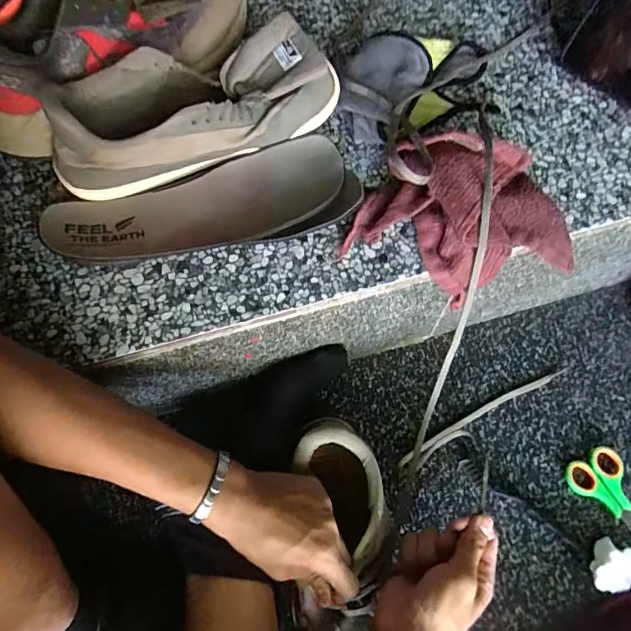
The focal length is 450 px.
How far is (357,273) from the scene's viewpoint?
1.331 ft

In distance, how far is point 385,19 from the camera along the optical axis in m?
0.550

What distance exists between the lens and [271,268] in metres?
0.410

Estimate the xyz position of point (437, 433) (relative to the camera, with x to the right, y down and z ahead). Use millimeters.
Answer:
(140, 135, 516)

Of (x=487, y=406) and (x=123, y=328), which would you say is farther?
(x=487, y=406)

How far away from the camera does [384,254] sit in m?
0.414

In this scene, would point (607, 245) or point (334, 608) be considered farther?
point (607, 245)

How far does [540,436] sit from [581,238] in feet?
0.743

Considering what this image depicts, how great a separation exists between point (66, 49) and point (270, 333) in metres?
0.310

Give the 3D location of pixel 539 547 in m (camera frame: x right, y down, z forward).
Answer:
(0.233, 0.241, 0.468)

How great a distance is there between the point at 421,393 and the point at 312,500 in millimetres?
203

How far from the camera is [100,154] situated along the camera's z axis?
38.2 centimetres

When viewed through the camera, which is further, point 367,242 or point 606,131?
point 606,131

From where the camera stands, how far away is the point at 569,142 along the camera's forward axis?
0.459 m

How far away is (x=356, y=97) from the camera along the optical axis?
0.455m

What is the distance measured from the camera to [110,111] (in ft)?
1.402

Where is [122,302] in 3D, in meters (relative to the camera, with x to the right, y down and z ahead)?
(-0.171, -0.012, 0.400)

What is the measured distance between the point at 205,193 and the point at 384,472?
0.350 meters

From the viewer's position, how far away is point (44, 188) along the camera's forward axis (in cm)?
45.7

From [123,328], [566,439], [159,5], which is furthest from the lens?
[566,439]

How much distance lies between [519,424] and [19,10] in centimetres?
65.9

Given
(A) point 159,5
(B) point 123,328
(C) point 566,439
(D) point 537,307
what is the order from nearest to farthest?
1. (B) point 123,328
2. (A) point 159,5
3. (C) point 566,439
4. (D) point 537,307

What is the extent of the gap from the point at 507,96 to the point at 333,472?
45.4 cm
